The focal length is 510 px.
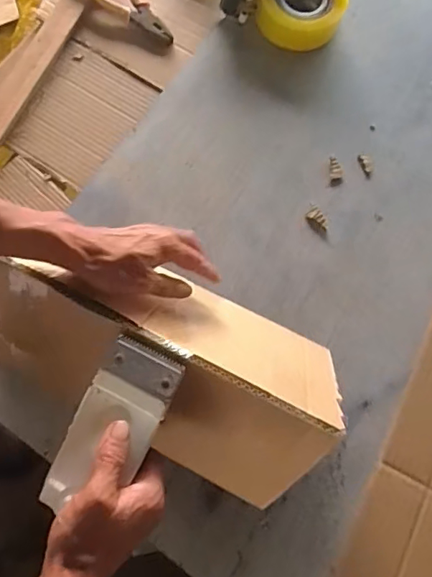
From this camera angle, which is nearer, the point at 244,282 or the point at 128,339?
the point at 128,339

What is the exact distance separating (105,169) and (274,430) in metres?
0.406

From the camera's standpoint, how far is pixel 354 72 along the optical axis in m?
0.741

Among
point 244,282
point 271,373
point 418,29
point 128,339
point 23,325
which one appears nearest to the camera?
point 128,339

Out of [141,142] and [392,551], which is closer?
[392,551]

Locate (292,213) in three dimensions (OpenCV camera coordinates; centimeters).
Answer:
(9.6, -10.1, 67.7)

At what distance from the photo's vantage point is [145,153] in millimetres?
678

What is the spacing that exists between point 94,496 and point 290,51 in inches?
25.71

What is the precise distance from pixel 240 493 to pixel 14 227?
0.376 meters

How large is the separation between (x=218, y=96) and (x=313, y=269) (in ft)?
0.919

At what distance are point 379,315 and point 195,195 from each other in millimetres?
273

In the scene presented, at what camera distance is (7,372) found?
58.2 centimetres

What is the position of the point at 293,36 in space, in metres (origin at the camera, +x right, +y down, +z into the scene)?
(0.109, -0.368, 0.729)

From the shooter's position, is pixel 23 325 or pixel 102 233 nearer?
pixel 102 233

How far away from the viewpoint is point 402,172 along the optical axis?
711 mm

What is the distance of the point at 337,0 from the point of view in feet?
2.312

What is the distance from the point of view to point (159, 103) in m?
0.700

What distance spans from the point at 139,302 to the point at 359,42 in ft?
1.784

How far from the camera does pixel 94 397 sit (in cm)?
42.4

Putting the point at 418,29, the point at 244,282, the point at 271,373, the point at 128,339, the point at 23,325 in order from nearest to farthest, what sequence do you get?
the point at 128,339 → the point at 271,373 → the point at 23,325 → the point at 244,282 → the point at 418,29

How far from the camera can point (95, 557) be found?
0.381 m

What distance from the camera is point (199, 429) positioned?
506 millimetres

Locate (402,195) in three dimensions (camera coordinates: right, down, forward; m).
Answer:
(0.244, -0.127, 0.704)
